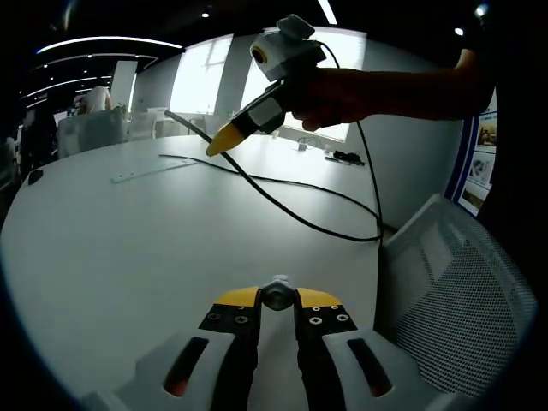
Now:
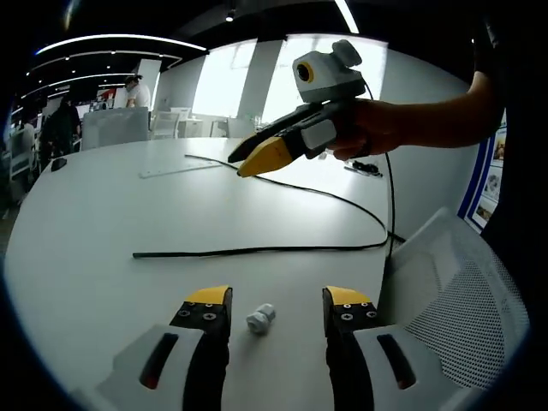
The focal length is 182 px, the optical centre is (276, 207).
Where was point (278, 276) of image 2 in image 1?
[268, 278]
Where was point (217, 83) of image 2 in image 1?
[193, 81]
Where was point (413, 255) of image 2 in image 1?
[407, 242]
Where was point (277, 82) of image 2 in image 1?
[254, 76]
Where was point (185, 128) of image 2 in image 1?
[162, 127]
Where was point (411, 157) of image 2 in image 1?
[392, 145]
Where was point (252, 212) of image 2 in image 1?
[233, 209]
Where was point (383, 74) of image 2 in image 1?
[361, 64]
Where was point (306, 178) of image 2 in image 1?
[287, 171]
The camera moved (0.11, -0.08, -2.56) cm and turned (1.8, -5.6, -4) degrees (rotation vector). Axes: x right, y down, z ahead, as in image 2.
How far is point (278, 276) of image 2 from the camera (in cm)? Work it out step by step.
In image 1: (268, 278)
Lens distortion: small
Corrected for the turn = (268, 278) rotated by (-1.8, 5.6, 4) degrees = (281, 284)
Disparity in y = 284 − 276 = 8 px, too small to triangulate
Estimated depth ≈ 23.6 cm
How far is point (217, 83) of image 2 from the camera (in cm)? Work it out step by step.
In image 1: (193, 81)
Lens distortion: too large to triangulate
Estimated depth ≈ 354.3 cm
